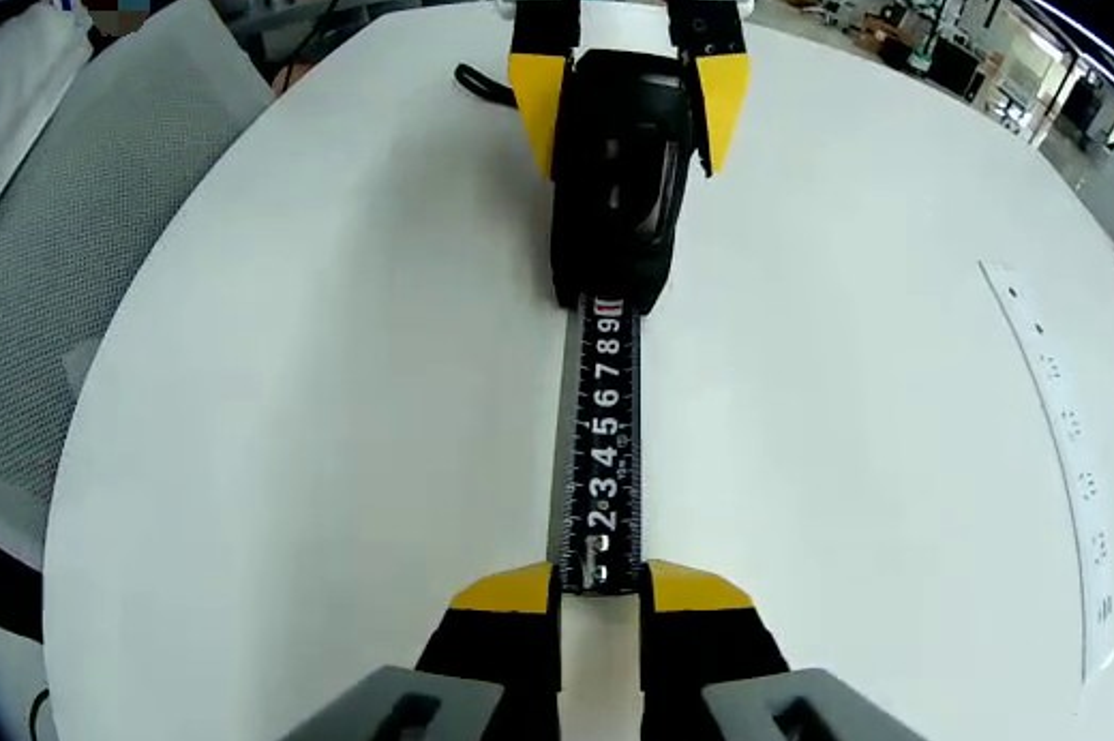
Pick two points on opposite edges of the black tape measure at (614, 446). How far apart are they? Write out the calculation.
Real size ≈ 2.1 cm
Edges: (570, 446), (639, 446)
Size in the image = 639 - 570 = 69 px
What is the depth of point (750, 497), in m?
0.143
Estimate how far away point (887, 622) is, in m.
0.119
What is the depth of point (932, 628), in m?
0.116
